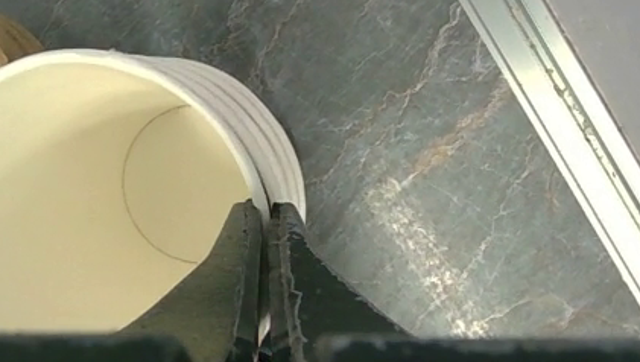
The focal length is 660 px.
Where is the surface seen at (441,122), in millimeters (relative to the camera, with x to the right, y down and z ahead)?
(57, -28, 317)

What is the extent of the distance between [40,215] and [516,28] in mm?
237

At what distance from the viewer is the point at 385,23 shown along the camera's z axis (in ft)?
1.015

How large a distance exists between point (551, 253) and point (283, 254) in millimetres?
248

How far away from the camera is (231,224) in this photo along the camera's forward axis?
126mm

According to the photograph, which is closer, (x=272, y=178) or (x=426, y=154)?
(x=272, y=178)

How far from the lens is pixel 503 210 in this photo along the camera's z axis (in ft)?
1.060

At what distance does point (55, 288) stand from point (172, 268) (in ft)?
0.159

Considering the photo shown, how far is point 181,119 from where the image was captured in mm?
213

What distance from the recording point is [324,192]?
0.323 meters

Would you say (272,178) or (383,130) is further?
(383,130)

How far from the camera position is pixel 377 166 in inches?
12.62

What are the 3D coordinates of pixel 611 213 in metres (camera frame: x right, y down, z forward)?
(0.143, 0.015, 0.335)

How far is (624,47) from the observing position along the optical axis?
0.296m

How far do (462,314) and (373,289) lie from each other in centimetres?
4.5

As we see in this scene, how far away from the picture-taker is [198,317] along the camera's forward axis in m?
0.083

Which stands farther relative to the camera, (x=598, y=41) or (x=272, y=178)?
(x=598, y=41)

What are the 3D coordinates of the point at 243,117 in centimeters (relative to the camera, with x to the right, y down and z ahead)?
(-1.9, -1.6, 16.1)

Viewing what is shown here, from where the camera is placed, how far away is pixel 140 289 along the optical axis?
207mm

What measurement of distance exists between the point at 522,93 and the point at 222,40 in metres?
0.144

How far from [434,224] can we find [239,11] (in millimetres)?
139
